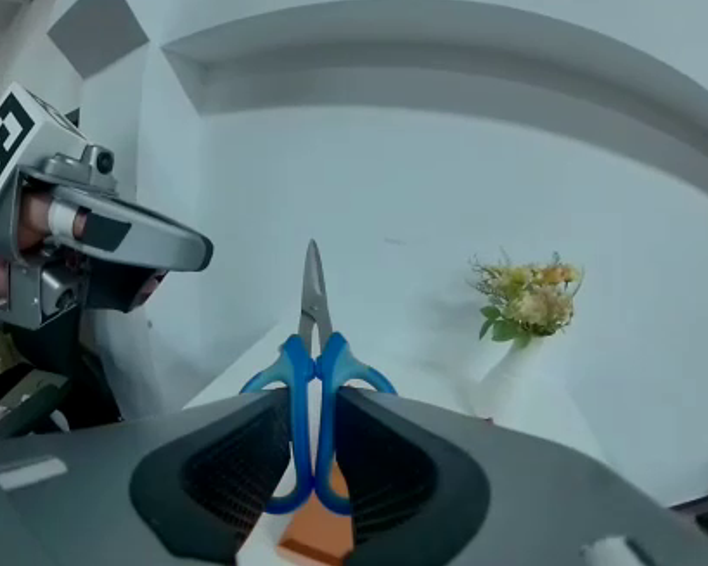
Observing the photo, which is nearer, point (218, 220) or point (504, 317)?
point (504, 317)

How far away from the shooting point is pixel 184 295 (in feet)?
2.296

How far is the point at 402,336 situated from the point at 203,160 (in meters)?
0.731

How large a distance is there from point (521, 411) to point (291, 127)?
818mm

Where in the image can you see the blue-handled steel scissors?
[314,345]

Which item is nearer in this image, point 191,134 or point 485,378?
point 485,378

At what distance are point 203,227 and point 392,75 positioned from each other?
0.648m

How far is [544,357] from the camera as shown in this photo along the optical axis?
0.580 metres

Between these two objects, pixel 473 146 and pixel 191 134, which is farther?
pixel 191 134

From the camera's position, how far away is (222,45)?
435mm

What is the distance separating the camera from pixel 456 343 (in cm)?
62.0

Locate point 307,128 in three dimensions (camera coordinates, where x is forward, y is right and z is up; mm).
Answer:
(543, -103, 360)

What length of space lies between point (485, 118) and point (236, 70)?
0.631 metres

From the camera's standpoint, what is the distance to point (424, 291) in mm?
601

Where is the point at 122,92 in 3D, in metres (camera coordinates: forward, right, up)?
(0.404, -0.573, 0.479)

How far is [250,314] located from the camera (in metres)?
0.736

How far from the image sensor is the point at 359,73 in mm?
479

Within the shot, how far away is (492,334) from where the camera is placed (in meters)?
0.426
